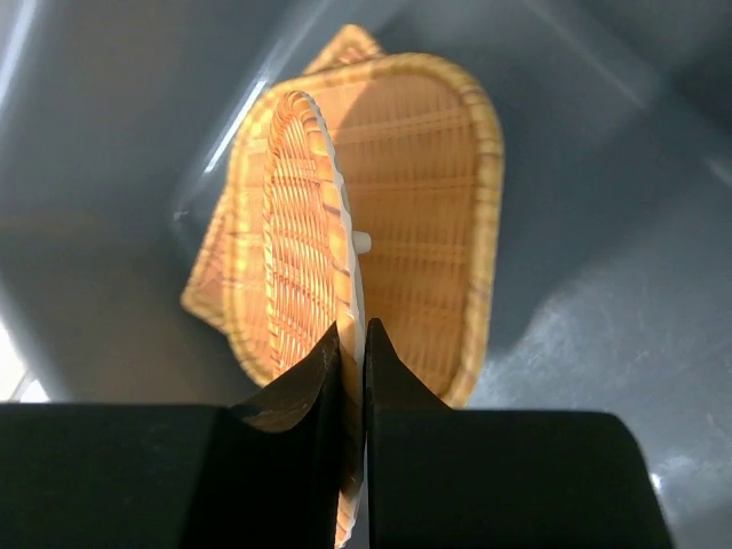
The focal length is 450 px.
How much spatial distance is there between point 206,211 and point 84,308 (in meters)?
0.118

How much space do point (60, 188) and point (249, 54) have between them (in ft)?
0.506

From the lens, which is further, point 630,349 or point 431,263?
point 630,349

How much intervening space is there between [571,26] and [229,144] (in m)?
0.247

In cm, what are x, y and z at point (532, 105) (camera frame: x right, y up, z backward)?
(8.7, 9.2, -24.9)

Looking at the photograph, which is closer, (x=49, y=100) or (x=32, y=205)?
(x=49, y=100)

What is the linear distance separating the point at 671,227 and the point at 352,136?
17.4cm

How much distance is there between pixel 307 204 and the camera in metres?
0.186

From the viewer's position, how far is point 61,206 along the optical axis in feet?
0.982

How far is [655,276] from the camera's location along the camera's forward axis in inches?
9.16

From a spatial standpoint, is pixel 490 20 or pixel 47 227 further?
pixel 47 227

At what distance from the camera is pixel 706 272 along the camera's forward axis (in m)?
0.222

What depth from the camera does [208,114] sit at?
329 millimetres

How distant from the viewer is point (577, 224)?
0.247 meters

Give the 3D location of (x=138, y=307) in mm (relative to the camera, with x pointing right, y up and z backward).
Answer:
(-172, -26, -323)

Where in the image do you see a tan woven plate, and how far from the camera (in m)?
(300,229), 0.200 m

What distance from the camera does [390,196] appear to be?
0.242 m

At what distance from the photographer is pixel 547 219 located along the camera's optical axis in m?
0.254
